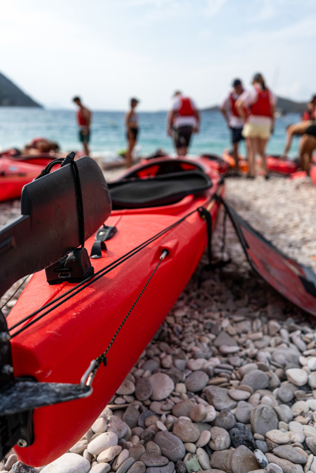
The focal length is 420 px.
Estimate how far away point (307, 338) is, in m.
1.415
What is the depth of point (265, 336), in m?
1.447
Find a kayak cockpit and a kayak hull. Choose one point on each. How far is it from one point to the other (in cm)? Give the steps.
Kayak cockpit: pixel (158, 185), depth ≈ 186.7 cm
Kayak hull: pixel (106, 313), depth ≈ 94.5 cm
Offset in the image plane ≈ 42.0 cm
Depth offset = 186.7 − 94.5 = 92.2 cm
Straight-line distance = √(offset in the image plane² + depth offset²) = √(42.0² + 92.2²) = 101.3 cm
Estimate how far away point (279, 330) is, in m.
1.470
